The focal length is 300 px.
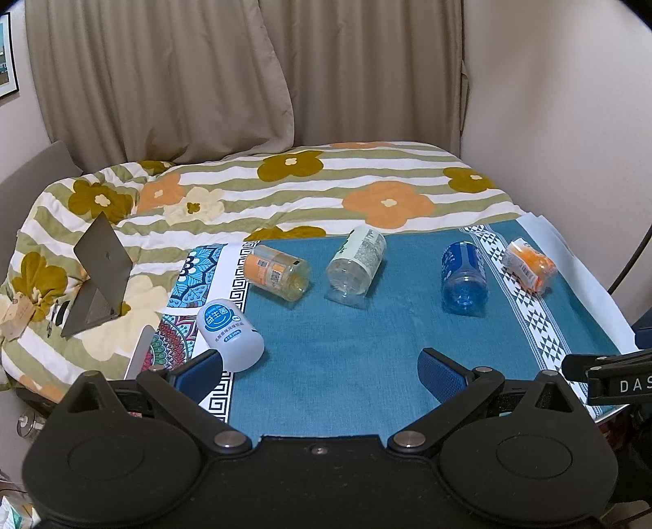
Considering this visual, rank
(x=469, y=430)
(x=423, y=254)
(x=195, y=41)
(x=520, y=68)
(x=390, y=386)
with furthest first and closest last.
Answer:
1. (x=195, y=41)
2. (x=520, y=68)
3. (x=423, y=254)
4. (x=390, y=386)
5. (x=469, y=430)

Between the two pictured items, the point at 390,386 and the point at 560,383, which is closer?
the point at 560,383

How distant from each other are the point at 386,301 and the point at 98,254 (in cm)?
76.3

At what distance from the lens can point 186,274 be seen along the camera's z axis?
0.491 m

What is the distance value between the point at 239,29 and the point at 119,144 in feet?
2.959

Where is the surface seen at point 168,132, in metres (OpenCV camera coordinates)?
(-0.814, -0.806, 1.330)

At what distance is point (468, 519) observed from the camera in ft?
0.119

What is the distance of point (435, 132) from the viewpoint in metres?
1.357

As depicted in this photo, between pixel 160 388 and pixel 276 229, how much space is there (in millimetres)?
845

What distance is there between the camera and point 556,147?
70.9 centimetres

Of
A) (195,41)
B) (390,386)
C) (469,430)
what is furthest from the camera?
(195,41)

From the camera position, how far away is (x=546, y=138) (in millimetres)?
738

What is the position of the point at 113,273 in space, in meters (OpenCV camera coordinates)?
(-0.602, -0.027, 0.734)

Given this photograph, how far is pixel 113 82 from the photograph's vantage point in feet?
3.342

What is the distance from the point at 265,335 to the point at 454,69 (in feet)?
4.731

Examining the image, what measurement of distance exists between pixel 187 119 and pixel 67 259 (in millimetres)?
914

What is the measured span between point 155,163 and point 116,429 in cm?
170.0

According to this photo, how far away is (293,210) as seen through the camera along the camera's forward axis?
0.962 metres

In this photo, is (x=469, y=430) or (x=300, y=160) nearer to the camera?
(x=469, y=430)

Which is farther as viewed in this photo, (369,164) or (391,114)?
(391,114)

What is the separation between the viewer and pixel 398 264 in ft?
1.546

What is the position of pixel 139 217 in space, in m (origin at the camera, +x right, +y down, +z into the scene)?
(-0.724, -0.261, 1.042)

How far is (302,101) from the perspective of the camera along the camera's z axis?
1.290 m
